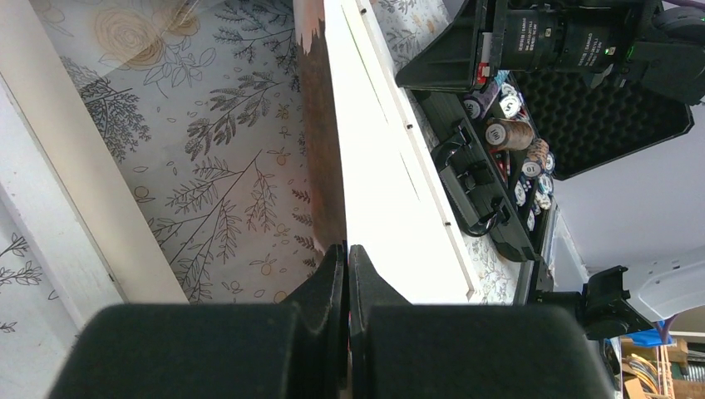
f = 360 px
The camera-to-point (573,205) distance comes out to 0.800 metres.
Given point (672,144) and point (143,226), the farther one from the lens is point (672,144).
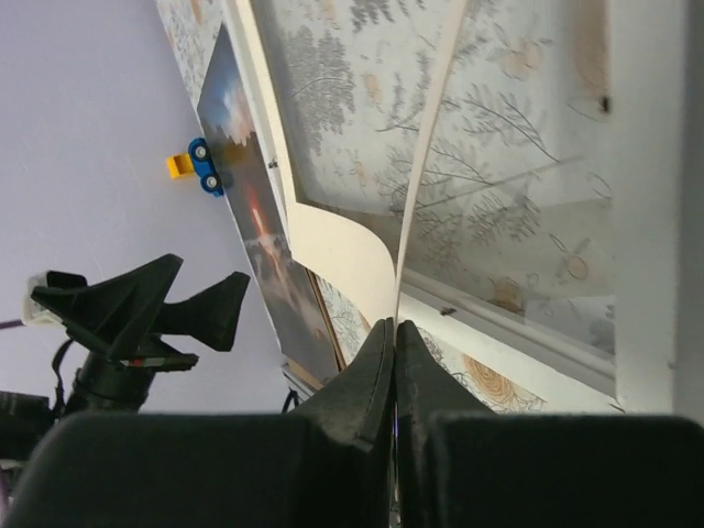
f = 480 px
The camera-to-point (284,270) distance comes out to 0.583 metres.
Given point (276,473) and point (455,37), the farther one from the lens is point (455,37).
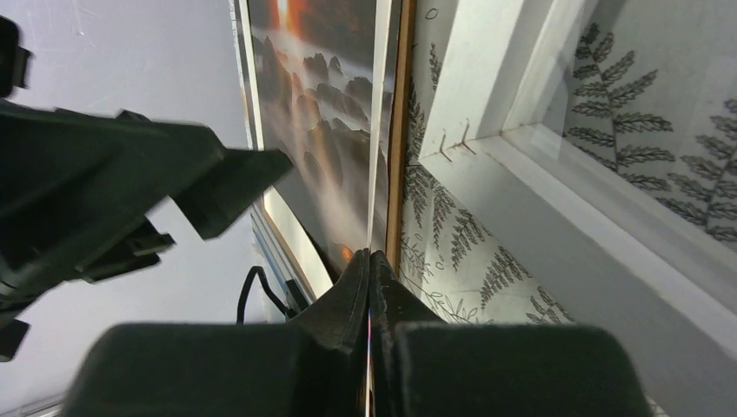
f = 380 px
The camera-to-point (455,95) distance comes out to 0.088 metres.
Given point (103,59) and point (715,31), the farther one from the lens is point (103,59).
